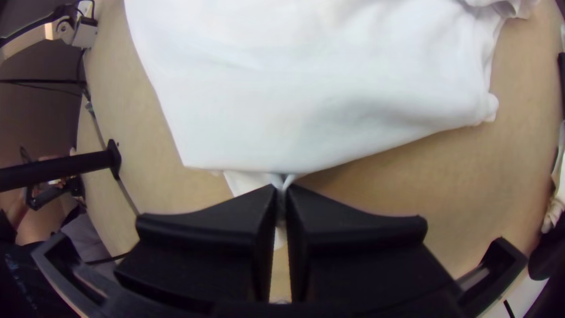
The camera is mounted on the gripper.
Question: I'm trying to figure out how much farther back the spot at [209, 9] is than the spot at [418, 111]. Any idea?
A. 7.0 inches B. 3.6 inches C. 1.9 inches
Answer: C. 1.9 inches

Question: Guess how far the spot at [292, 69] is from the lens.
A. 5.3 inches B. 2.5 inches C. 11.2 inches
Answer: A. 5.3 inches

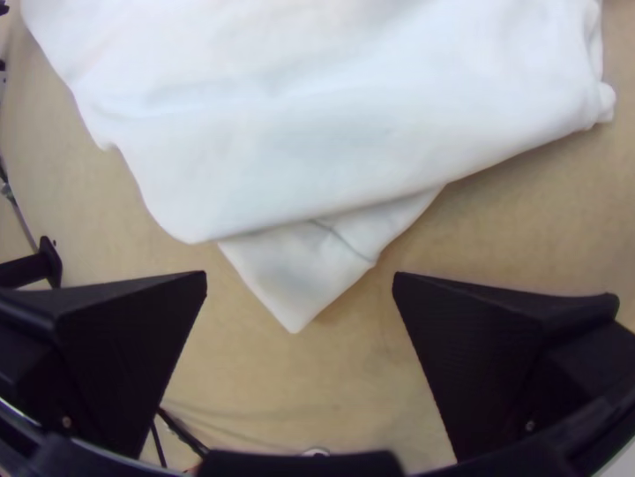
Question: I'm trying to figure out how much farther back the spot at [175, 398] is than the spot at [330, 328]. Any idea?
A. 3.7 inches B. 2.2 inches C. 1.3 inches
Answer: B. 2.2 inches

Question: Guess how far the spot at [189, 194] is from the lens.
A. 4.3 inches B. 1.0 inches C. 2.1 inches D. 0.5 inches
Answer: A. 4.3 inches

